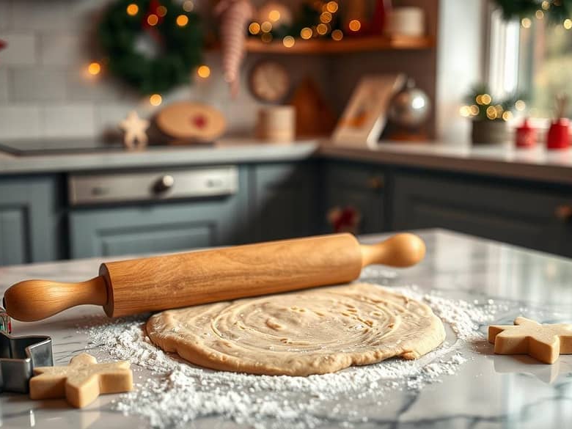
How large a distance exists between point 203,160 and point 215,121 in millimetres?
441

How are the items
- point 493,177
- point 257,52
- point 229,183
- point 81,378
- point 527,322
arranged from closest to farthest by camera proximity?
1. point 81,378
2. point 527,322
3. point 493,177
4. point 229,183
5. point 257,52

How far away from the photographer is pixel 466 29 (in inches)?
109

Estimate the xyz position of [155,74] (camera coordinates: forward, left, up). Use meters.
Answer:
(2.94, 0.53, 0.57)

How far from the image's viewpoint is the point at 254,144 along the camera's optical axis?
2.72 metres

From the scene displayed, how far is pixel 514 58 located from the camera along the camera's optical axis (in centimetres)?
277

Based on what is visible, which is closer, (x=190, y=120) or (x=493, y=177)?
(x=493, y=177)

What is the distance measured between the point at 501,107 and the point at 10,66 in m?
1.82

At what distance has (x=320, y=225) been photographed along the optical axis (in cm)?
285

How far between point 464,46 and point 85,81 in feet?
4.92

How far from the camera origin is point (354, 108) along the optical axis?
2868 mm

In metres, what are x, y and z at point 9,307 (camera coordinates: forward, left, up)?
(0.82, 0.31, -0.10)

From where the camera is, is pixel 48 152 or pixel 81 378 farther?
pixel 48 152

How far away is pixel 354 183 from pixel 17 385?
204cm

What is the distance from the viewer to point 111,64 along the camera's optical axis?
2887 mm

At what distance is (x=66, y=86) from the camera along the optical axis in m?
2.87

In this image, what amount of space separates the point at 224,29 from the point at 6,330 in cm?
223

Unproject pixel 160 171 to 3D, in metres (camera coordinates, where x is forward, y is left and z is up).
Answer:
(2.42, 0.42, 0.14)

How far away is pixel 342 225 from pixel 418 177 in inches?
17.4

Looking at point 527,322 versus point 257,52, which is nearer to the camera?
point 527,322

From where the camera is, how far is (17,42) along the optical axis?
277 centimetres

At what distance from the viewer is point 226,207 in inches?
102

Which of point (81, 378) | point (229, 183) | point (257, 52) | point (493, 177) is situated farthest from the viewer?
point (257, 52)
